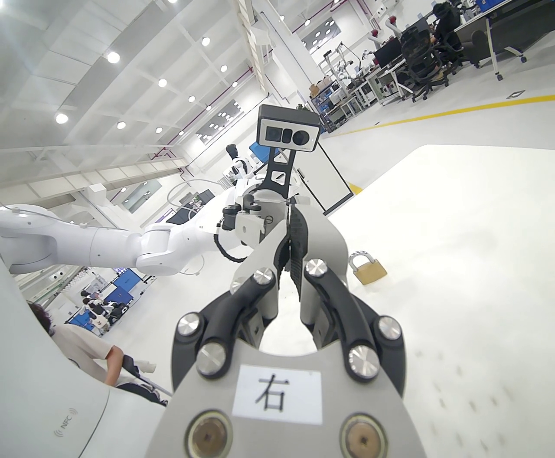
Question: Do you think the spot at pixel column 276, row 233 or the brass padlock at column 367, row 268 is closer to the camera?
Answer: It's the spot at pixel column 276, row 233.

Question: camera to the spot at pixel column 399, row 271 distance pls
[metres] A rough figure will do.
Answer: 0.31 m from the camera.

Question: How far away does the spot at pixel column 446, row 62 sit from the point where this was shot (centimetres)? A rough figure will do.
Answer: Around 278 cm.

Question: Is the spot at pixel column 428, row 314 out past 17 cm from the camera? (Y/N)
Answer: Y

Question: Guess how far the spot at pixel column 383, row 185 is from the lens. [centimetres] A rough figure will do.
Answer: 55 cm, roughly.

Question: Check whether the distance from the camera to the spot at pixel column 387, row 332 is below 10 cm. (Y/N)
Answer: Y

